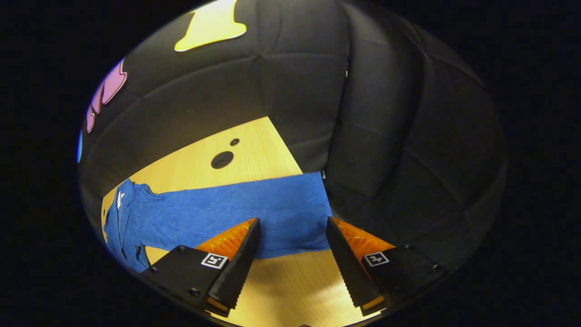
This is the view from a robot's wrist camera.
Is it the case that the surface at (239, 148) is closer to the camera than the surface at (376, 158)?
Yes.
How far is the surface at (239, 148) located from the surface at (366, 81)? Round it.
The vector from the surface at (239, 148) to the surface at (366, 81) has a length of 44 centimeters.
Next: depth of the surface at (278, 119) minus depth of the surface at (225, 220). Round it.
The depth gap between the surface at (225, 220) and the farther surface at (278, 119) is 25 centimeters.
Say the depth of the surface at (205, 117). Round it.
The distance between the camera and the surface at (205, 117) comes out to 33 centimeters.
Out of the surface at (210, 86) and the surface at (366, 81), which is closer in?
From the camera's viewpoint, the closer of the surface at (210, 86) and the surface at (366, 81) is the surface at (210, 86).
